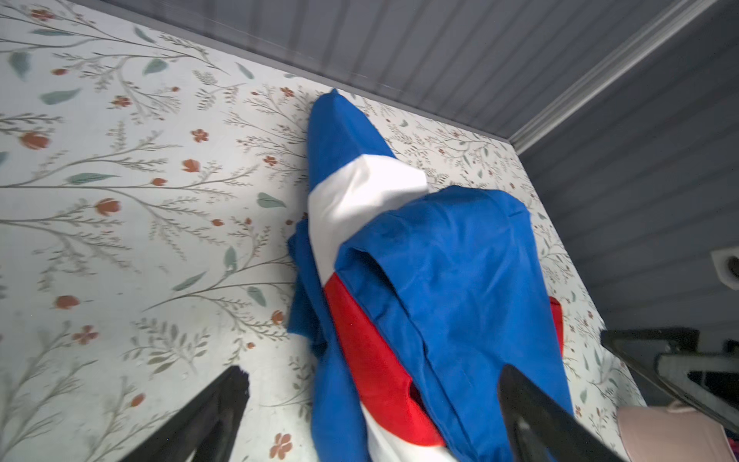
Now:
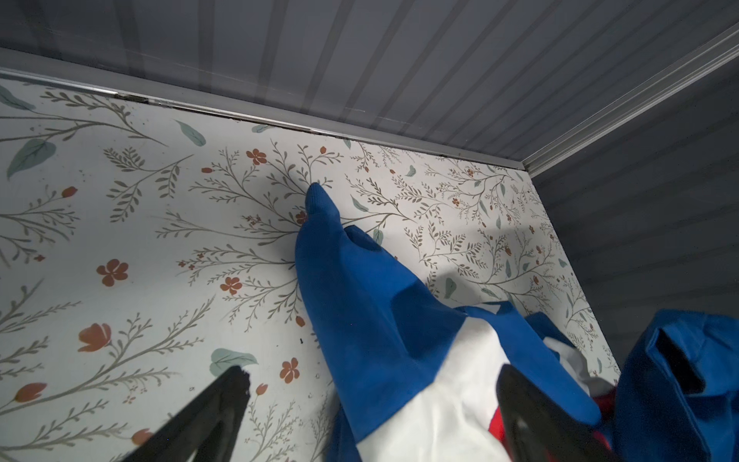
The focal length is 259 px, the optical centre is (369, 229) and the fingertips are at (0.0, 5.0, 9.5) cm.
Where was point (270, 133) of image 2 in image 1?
[296, 80]
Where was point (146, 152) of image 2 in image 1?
[217, 76]
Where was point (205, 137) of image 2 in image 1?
[254, 74]
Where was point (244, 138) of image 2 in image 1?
[279, 80]
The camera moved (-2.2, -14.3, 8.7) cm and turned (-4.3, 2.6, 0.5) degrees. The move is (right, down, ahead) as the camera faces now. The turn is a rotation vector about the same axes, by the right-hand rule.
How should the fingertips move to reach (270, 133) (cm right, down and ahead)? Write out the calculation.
In image 1: (296, 80)
Lens distortion: small, but non-square pixels can throw off triangulation
Estimated depth ≈ 28.6 cm
Right of the camera ≈ -10.9 cm
Down from the camera ≈ -10.0 cm
Offset = (right, down, depth) − fingertips = (-10.9, -10.0, 28.6) − (0.0, 5.0, 9.5) = (-10.9, -15.0, 19.1) cm
Between the fingers? no
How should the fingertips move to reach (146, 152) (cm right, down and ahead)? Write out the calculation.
In image 1: (217, 76)
Lens distortion: small, but non-square pixels can throw off triangulation
Estimated depth ≈ 21.7 cm
Right of the camera ≈ -18.7 cm
Down from the camera ≈ -6.1 cm
Offset = (right, down, depth) − fingertips = (-18.7, -6.1, 21.7) − (0.0, 5.0, 9.5) = (-18.7, -11.1, 12.2) cm
Between the fingers? no
